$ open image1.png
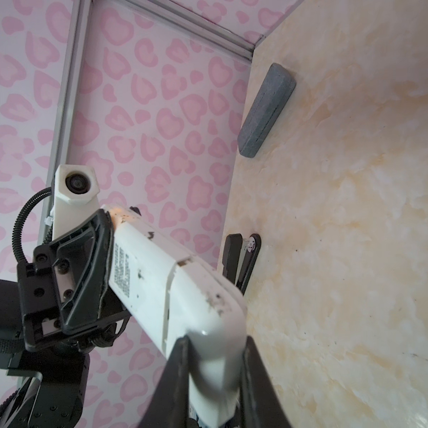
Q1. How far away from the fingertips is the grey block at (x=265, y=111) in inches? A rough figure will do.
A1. 17

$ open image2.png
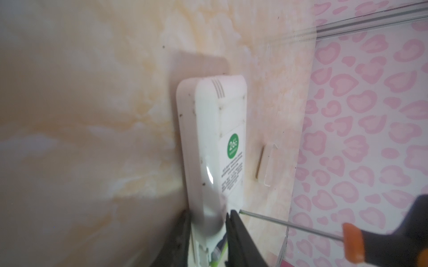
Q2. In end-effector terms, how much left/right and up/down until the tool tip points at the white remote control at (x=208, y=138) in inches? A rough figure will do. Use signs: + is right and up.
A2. [+0, +2]

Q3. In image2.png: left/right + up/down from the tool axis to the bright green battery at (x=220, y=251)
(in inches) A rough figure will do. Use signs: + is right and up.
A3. [+0, -1]

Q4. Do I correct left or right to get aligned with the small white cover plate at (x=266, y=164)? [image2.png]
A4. right

